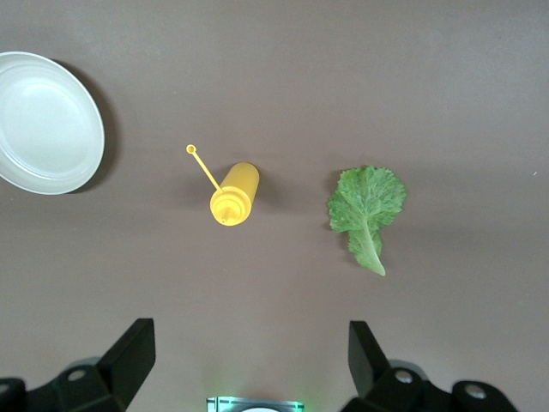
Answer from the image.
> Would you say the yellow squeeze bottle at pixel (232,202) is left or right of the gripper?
Left.
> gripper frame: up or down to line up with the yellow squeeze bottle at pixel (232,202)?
Up.
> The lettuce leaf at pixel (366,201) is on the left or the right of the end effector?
Right.
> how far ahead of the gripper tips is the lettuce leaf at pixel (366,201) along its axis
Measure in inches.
Around 13.5 in.
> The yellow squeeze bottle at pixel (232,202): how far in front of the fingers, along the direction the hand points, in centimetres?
Around 21.3 cm.
